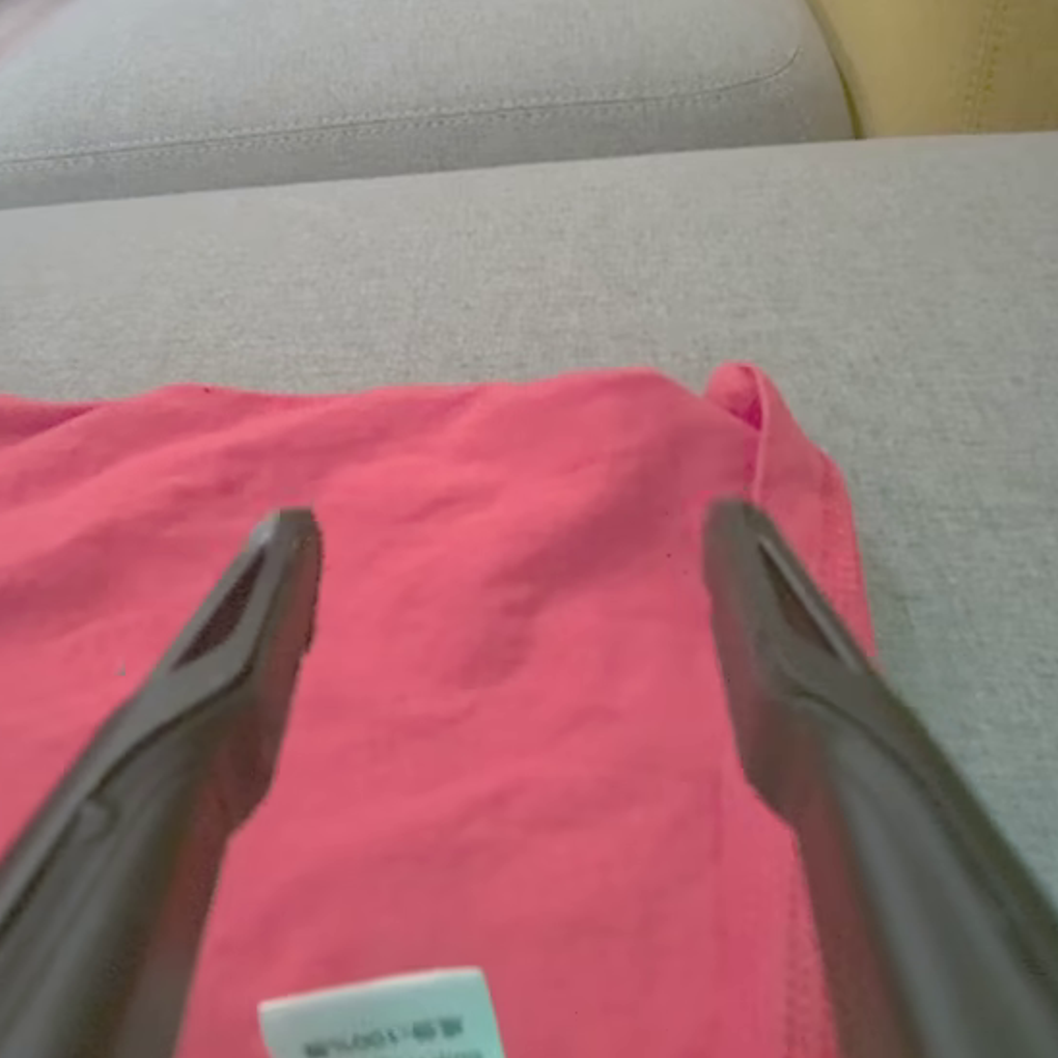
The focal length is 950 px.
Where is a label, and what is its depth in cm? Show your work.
Location: (406, 1026)
Endpoints: (259, 1022), (495, 1022)
Apparent size = 495 - 259 = 236 px
Real size: about 2.6 cm
Depth = focal length * real size / apparent size = 950 * 2.6 / 236 = 10.5 cm
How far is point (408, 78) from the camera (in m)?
0.519
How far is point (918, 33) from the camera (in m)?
0.467
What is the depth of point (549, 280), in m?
0.278
